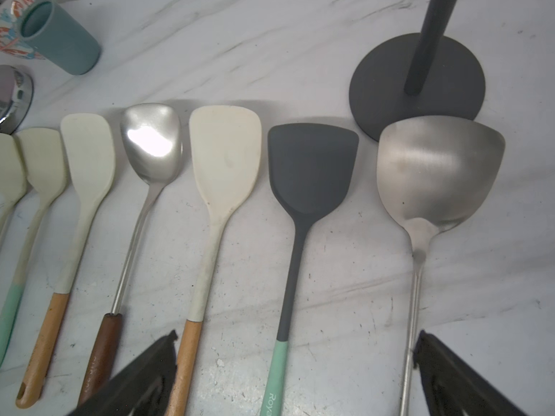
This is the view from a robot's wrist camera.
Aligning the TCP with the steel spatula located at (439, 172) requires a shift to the right.
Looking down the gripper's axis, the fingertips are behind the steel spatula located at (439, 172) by 15.6 centimeters.
